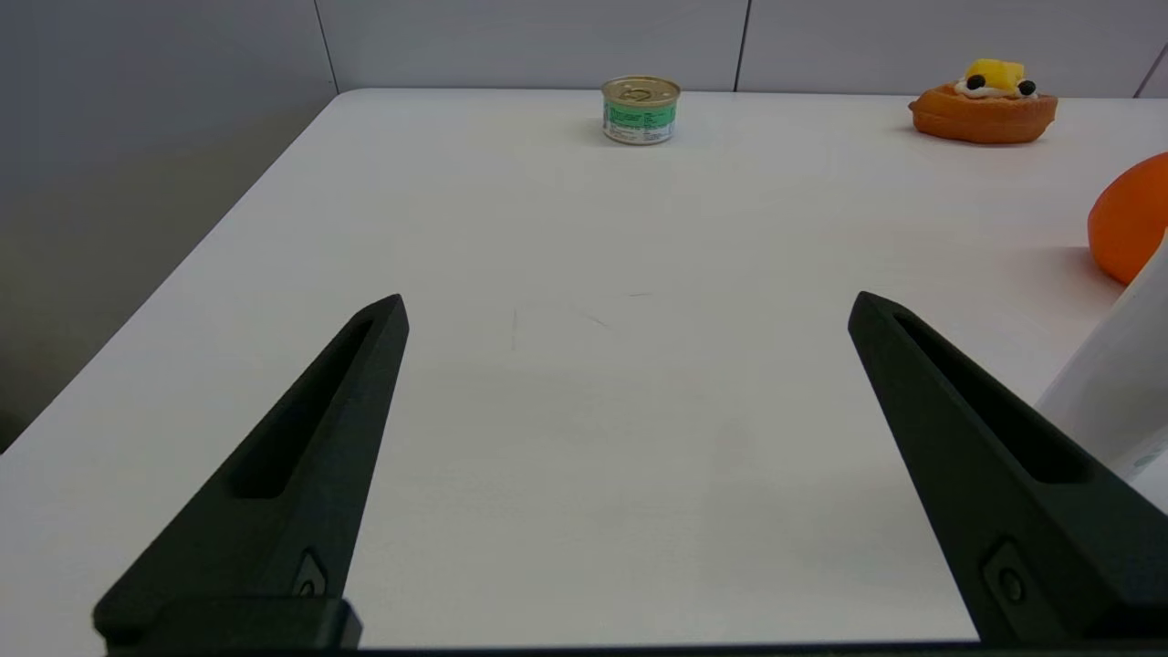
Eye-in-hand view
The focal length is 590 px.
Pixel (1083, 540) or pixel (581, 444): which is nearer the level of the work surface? Pixel (581, 444)
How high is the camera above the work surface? 19.9 centimeters
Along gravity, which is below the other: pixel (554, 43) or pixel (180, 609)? Pixel (554, 43)
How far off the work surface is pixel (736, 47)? 4.1 centimeters
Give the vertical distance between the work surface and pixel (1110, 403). 5.6 centimeters
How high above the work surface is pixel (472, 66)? 2.2 centimeters
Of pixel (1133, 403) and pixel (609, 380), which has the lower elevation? Pixel (609, 380)
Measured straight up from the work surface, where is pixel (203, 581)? 13.8 centimeters
